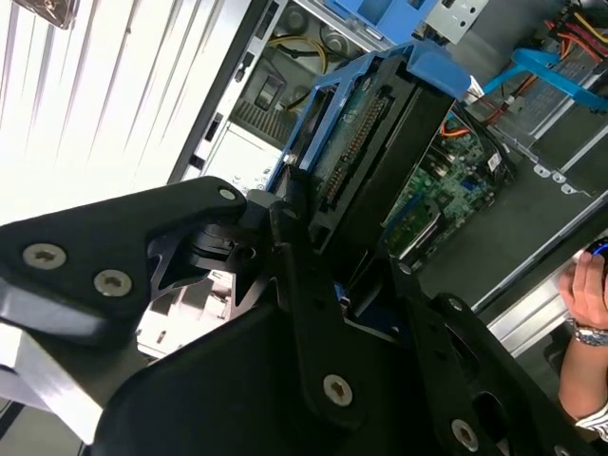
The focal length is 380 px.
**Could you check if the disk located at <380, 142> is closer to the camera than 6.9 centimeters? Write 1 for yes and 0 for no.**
0

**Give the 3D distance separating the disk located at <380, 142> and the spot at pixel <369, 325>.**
56 millimeters

